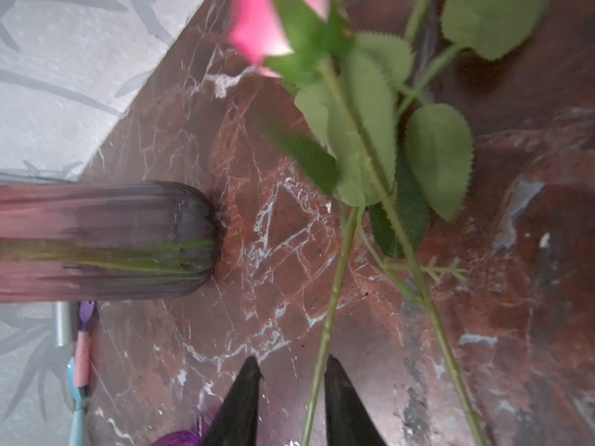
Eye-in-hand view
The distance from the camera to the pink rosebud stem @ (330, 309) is 16.5cm.
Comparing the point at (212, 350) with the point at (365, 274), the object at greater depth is the point at (212, 350).
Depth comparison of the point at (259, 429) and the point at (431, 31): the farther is the point at (259, 429).
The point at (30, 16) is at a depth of 28.9cm.
